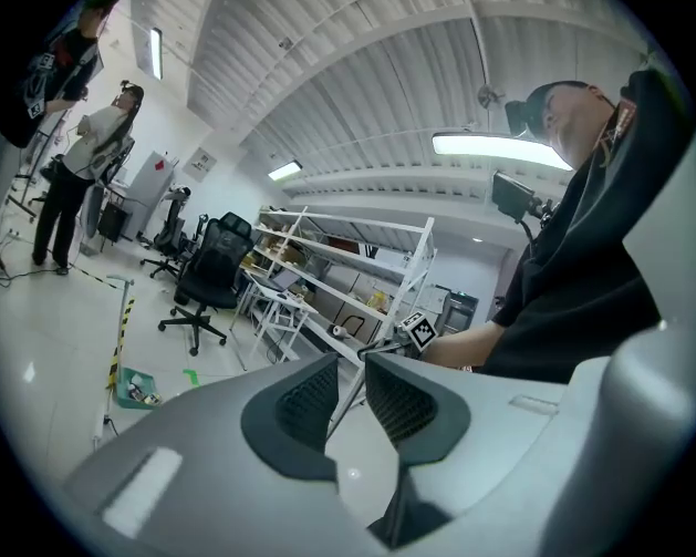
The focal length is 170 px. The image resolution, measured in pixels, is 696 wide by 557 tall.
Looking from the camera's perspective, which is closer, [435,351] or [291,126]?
[435,351]

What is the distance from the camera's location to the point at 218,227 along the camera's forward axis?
1427mm

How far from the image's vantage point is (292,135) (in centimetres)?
229.9

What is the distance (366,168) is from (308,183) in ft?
5.107

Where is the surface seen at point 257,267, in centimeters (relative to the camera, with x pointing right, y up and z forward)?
(-146.7, 17.5, 250.3)

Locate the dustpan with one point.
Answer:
[134, 389]

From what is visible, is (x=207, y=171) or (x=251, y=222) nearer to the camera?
(x=207, y=171)

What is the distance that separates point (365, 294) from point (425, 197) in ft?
7.069

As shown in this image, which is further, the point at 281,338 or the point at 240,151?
the point at 240,151

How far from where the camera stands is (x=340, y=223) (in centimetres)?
232.6

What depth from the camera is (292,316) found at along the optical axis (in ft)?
5.308

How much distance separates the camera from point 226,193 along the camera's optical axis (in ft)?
9.949

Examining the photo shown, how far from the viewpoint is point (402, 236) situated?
1.793m

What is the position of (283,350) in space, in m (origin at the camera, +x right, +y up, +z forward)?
(-0.755, -0.852, 1.816)

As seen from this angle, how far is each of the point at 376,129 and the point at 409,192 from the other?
1124mm

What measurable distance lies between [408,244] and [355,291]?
1981mm

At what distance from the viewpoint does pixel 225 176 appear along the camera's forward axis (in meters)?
2.885

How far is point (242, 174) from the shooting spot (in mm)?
3187
